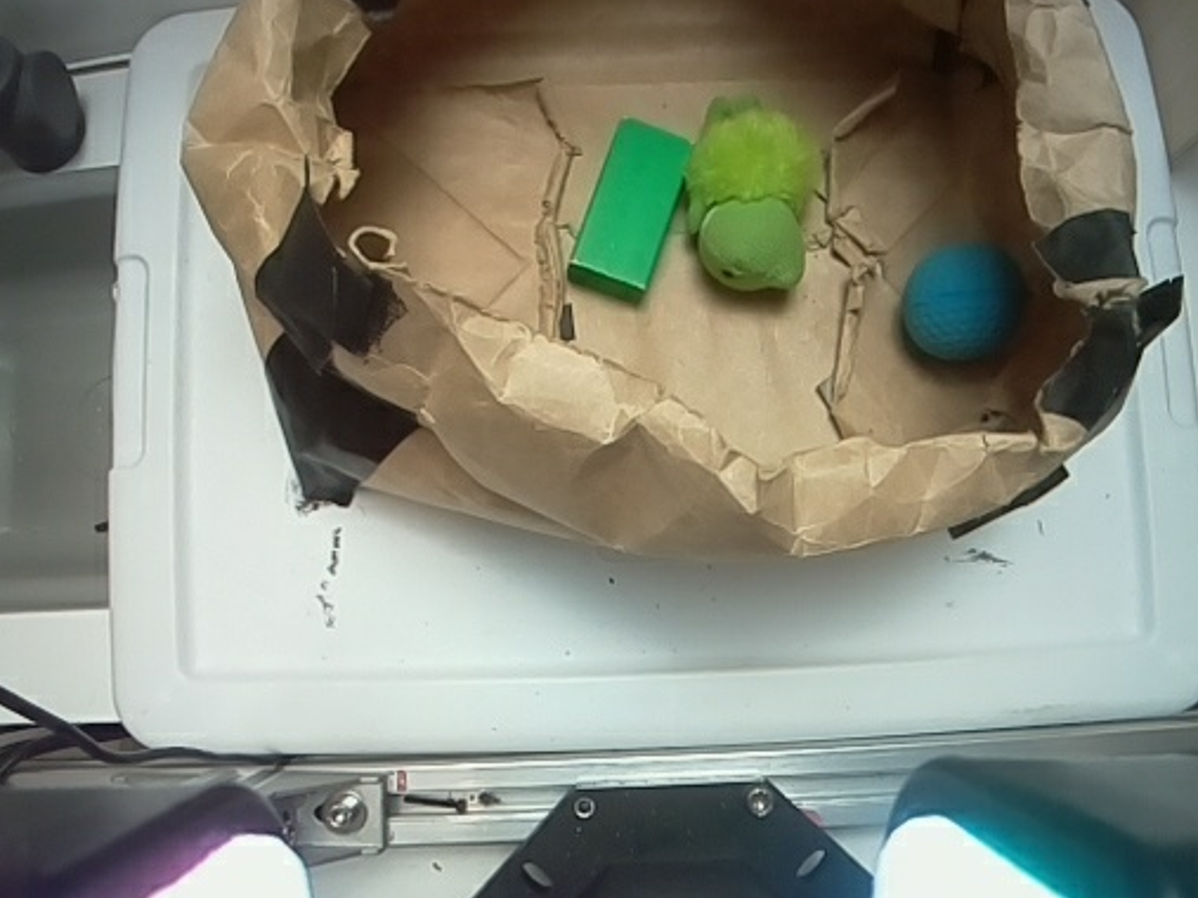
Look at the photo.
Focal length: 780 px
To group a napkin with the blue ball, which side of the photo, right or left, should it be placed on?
Right
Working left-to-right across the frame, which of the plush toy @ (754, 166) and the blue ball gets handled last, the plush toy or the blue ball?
The blue ball
